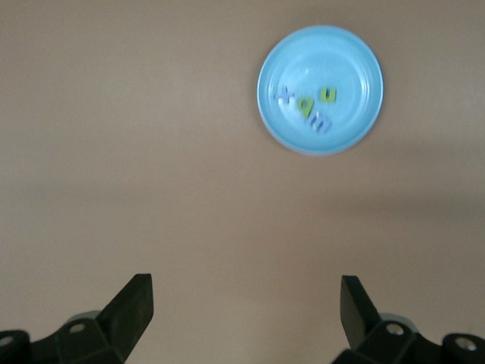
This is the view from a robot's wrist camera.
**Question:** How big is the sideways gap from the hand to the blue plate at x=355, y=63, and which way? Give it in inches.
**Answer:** 5.9 inches right.

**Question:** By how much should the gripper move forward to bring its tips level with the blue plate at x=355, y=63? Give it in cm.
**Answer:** Close to 36.4 centimetres.

